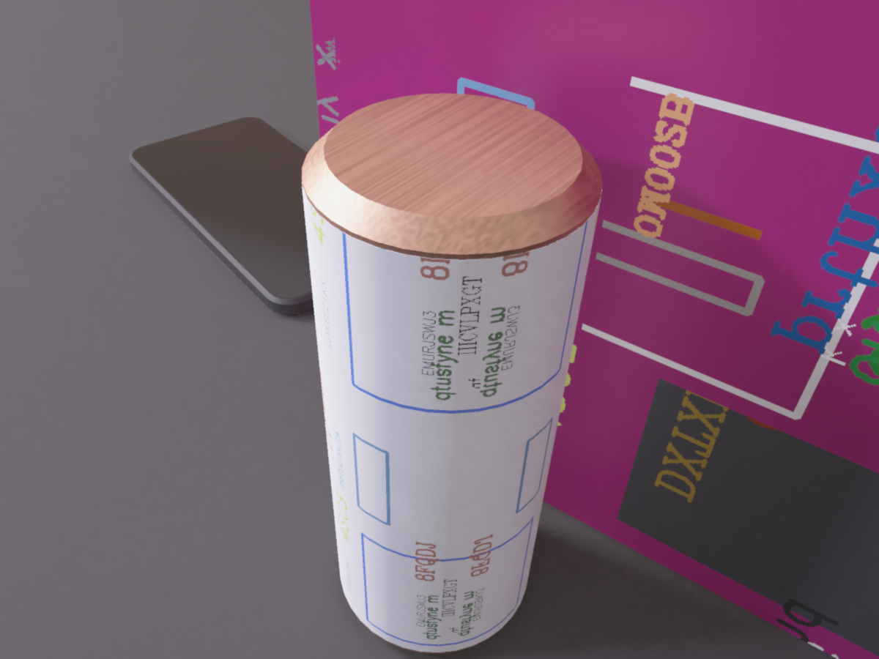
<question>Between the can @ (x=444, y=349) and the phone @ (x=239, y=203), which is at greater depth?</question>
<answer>phone</answer>
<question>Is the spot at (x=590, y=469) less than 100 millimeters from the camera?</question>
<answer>No.</answer>
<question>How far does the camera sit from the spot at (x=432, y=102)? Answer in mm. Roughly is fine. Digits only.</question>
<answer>148</answer>
